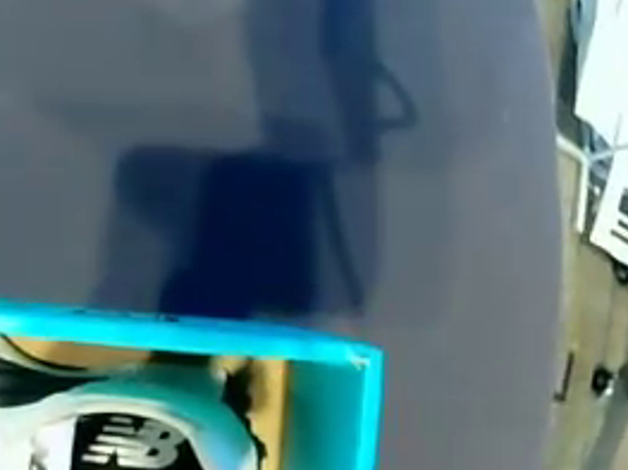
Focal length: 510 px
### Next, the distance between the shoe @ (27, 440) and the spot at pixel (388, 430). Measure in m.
That's roughly 0.25 m.

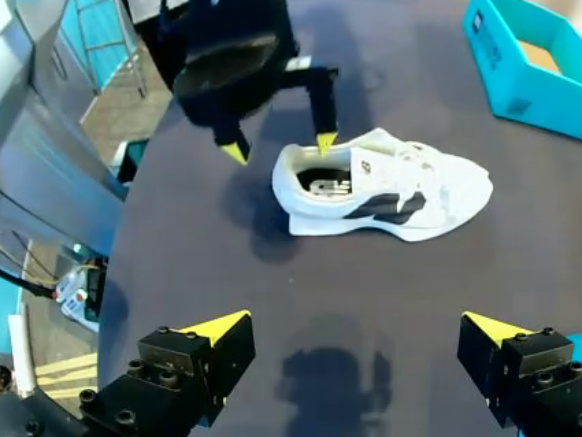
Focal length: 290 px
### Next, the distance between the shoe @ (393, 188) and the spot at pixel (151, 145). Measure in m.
That's roughly 0.44 m.

